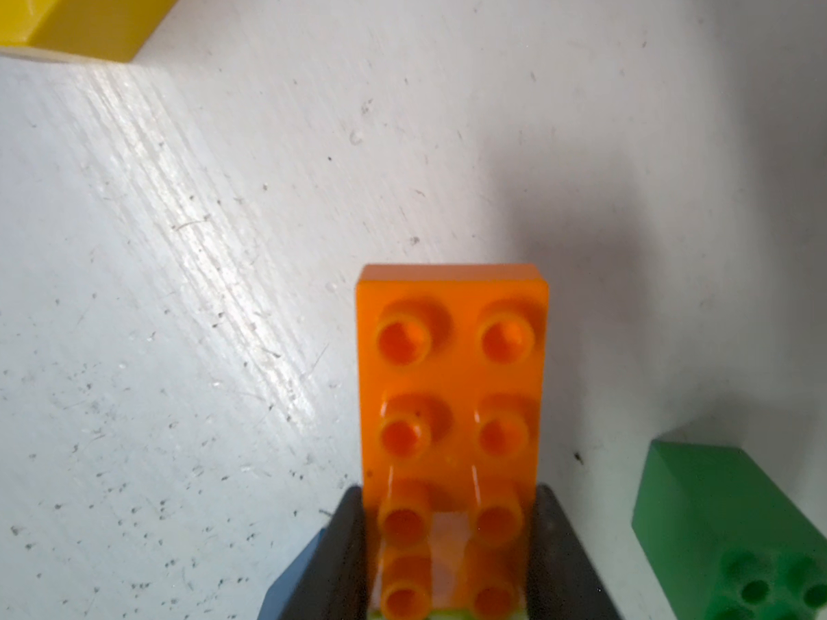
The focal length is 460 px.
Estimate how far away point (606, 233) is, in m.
0.119
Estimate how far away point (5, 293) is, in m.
0.120
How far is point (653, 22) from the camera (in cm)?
10.6
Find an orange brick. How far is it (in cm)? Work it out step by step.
Pixel: (453, 380)
Endpoints: (361, 463), (537, 463)
Apparent span = 537 - 361 = 176 px
Real span ~ 3.0 cm
Distance = focal length * real span / apparent span = 460 * 3.0 / 176 = 7.8 cm
